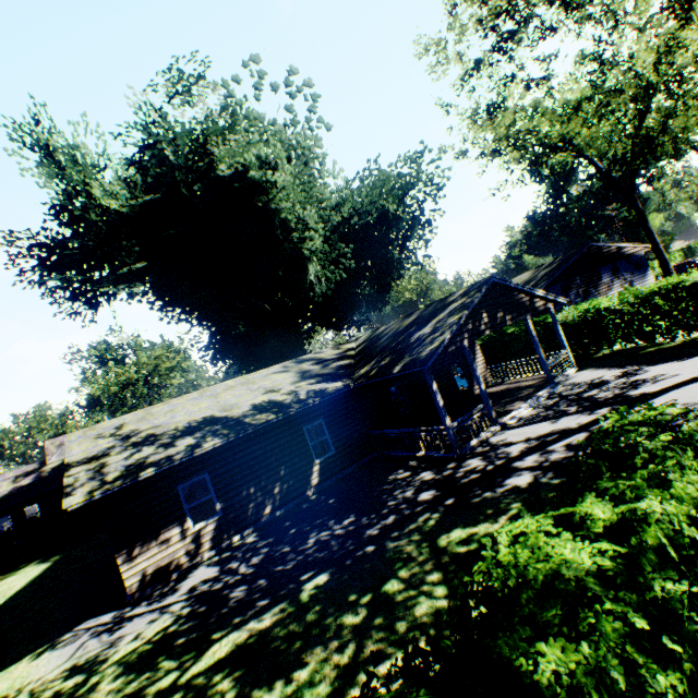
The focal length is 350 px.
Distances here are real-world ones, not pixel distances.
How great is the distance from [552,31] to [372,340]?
16997 millimetres

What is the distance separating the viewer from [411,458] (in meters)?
14.1

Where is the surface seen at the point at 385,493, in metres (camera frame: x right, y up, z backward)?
(1.23, -4.85, -11.70)

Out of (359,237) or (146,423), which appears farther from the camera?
(359,237)

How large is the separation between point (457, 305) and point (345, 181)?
14.5m

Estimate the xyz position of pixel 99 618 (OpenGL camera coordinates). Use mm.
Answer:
(-7453, -8073, -10438)

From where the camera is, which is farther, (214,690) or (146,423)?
(146,423)

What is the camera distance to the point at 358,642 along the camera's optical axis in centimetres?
597

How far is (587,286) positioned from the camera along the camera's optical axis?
1105 inches

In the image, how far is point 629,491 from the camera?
3900 millimetres

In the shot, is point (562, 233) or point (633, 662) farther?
point (562, 233)

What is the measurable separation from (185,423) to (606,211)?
295 feet

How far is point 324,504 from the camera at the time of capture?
12773mm

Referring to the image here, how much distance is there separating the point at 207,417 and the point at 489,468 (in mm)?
10475

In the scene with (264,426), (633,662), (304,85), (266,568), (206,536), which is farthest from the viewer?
(304,85)

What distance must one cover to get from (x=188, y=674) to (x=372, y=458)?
1036cm

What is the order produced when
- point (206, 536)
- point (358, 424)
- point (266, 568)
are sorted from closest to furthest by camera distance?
point (266, 568)
point (206, 536)
point (358, 424)

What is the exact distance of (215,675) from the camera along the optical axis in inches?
254

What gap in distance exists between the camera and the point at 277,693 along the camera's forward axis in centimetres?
558

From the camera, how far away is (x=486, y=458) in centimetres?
1144

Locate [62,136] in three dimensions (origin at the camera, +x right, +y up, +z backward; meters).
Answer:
(-15.79, 11.70, -19.25)

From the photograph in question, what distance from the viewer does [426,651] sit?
268cm

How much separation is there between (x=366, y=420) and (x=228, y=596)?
29.3 ft
